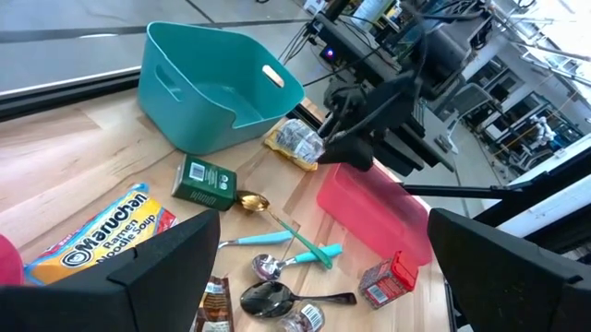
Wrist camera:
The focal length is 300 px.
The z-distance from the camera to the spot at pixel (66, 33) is 1.8 m.
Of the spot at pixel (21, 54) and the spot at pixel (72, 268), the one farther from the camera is the spot at pixel (21, 54).
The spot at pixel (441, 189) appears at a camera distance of 0.7 m.
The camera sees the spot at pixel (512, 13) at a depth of 4.4 m.
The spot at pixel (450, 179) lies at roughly 3.8 m from the camera.
